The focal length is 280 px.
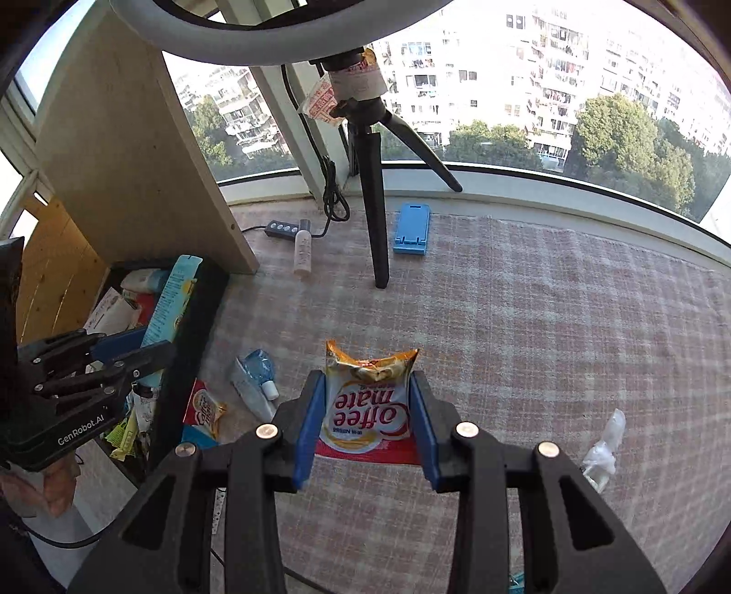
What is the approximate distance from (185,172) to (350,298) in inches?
9.53

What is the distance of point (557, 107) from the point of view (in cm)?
21.0

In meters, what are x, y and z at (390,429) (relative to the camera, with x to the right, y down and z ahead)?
(0.010, 0.051, 0.106)

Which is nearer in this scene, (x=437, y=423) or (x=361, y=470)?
(x=437, y=423)

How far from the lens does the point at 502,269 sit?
27.9 cm

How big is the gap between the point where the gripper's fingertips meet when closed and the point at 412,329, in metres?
0.151

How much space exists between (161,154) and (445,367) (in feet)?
1.264

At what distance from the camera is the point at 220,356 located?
0.305m

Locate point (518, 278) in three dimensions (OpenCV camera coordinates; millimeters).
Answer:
(164, -28, 271)

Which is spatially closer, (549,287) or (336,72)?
(336,72)

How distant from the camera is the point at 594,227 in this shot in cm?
27.3

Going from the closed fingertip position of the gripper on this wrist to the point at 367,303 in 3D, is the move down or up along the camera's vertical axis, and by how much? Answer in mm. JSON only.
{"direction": "up", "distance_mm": 37}

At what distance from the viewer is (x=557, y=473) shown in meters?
0.053

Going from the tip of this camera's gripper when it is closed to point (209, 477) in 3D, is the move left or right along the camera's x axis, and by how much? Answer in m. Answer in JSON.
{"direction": "left", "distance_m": 0.047}

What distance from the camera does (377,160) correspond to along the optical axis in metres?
0.217

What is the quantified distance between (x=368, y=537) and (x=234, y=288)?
0.333 meters

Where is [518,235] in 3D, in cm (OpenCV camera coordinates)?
(18.0, -8.2, 29.2)

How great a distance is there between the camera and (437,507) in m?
0.194

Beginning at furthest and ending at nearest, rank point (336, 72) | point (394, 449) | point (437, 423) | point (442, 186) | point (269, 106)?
1. point (442, 186)
2. point (269, 106)
3. point (336, 72)
4. point (394, 449)
5. point (437, 423)

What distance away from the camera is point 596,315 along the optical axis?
23.1cm

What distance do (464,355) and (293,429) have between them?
20.6cm

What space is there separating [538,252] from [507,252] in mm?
41

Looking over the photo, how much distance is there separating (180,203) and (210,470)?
13.41 inches

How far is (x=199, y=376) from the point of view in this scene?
299 millimetres

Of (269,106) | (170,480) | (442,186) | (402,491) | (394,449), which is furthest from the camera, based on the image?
(442,186)

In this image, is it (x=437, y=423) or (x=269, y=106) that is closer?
(x=437, y=423)

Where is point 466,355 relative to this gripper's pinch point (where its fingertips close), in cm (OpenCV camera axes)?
(9.3, 1.2, 12.1)
